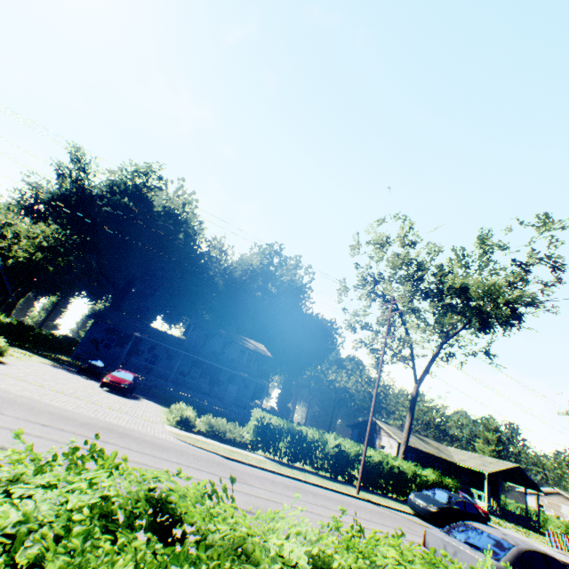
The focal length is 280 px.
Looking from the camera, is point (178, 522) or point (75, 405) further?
point (75, 405)

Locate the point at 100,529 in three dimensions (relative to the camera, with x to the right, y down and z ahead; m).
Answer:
(-0.79, 1.06, 1.23)

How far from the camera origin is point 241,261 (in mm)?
69250

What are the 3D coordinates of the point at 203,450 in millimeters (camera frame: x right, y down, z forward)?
(-3608, 7353, 12617)

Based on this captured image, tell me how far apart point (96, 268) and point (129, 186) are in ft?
62.1

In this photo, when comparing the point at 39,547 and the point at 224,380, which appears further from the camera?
the point at 224,380

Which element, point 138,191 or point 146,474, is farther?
point 138,191

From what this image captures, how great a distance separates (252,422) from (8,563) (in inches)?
721

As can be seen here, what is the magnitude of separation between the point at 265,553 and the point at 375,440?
47.6 metres

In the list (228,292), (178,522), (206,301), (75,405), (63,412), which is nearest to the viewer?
(178,522)

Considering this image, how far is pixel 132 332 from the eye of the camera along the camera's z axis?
31812mm

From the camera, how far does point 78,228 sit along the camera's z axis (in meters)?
44.4

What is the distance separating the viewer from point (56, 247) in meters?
60.3

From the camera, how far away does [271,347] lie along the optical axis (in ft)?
180

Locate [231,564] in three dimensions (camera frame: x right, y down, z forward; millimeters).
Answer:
(-243, 1284, 1307)

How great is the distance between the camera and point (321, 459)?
711 inches

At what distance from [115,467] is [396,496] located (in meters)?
23.2

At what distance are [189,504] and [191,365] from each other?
116ft

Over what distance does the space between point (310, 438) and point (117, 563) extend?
19180mm

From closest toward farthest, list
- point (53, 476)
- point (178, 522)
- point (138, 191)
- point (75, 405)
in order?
point (53, 476), point (178, 522), point (75, 405), point (138, 191)

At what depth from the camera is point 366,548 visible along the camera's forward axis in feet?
6.96

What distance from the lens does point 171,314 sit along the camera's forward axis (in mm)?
51375

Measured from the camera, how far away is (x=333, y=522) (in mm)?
2275
